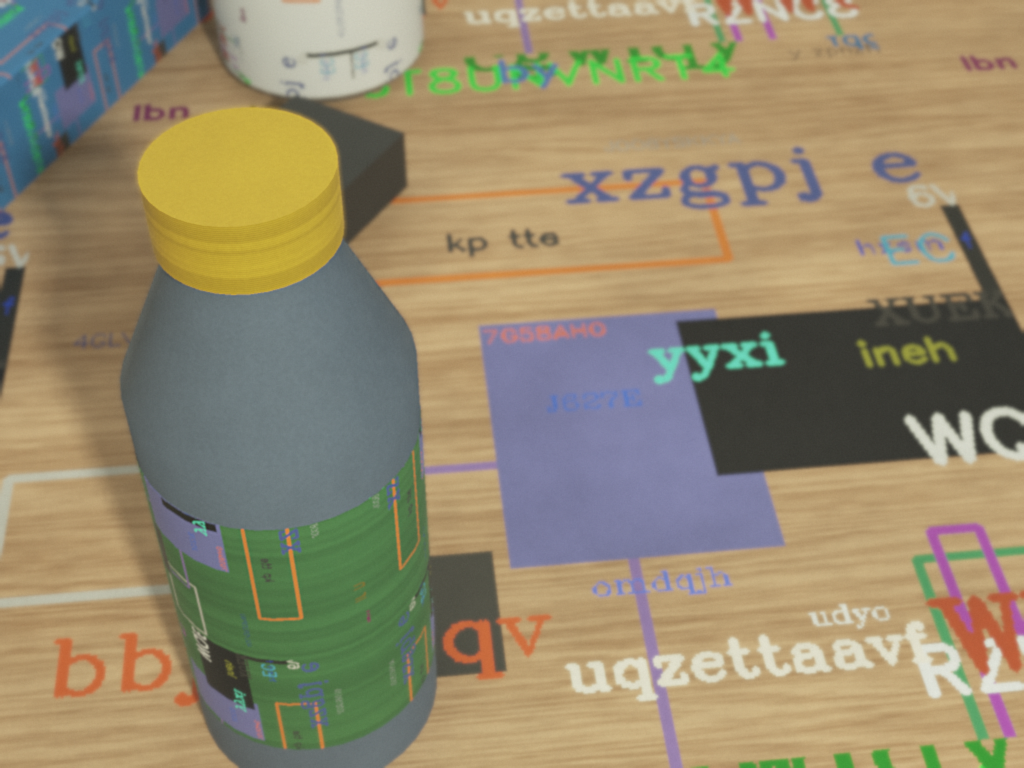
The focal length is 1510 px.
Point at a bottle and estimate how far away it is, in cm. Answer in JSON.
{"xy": [281, 449], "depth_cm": 23.8}
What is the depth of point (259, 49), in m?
0.465
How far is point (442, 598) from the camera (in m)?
0.341
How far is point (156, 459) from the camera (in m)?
0.246
